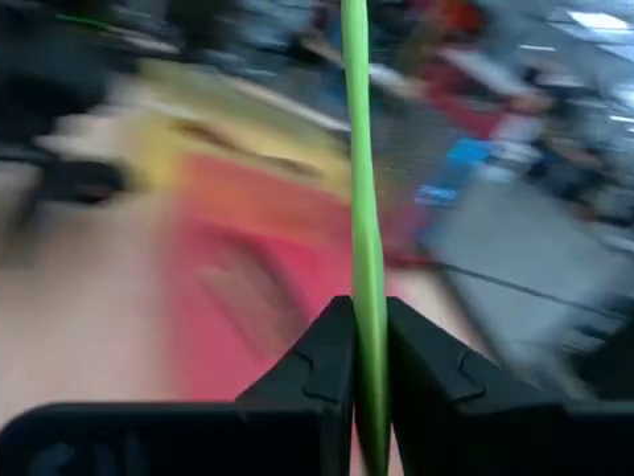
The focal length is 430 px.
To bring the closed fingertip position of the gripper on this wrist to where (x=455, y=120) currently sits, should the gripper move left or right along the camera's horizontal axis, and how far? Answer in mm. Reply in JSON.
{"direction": "right", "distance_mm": 152}

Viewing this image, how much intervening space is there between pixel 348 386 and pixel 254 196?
383 millimetres

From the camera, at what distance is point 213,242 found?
40.8 centimetres

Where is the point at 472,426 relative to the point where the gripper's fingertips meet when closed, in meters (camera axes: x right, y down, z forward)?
(0.007, 0.004, -0.057)

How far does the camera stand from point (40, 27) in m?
0.282

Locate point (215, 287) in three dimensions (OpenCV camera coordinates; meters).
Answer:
(-0.086, 0.042, 0.366)

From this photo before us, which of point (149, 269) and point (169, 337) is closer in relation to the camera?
point (169, 337)

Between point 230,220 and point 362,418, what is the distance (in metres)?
0.381

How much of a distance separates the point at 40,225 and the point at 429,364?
291 millimetres

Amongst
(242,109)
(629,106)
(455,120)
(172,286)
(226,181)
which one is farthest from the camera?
(629,106)

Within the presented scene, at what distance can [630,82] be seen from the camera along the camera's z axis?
3.095 metres

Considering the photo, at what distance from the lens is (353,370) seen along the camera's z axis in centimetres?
7.5

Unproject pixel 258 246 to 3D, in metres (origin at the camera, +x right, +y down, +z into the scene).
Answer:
(-0.060, 0.009, 0.439)

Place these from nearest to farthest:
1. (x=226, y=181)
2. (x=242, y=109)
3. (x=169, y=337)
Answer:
(x=169, y=337)
(x=226, y=181)
(x=242, y=109)

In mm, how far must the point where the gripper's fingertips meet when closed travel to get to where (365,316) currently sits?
22

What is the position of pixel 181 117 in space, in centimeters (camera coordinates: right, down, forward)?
(-17.9, -16.0, 56.7)

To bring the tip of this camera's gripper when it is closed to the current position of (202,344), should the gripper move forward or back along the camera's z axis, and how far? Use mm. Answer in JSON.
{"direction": "forward", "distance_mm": 206}

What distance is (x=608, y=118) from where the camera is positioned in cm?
315.3

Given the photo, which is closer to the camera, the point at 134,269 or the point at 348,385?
the point at 348,385

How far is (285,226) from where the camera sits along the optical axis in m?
0.472

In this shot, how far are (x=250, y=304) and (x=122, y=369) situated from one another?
0.123 metres

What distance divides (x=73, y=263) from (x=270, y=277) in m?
0.168

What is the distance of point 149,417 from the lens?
0.114ft

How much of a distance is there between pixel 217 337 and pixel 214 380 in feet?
0.122

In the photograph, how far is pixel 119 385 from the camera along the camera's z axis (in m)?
0.262

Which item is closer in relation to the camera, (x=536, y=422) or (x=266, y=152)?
(x=536, y=422)

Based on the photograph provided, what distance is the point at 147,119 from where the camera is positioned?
520mm
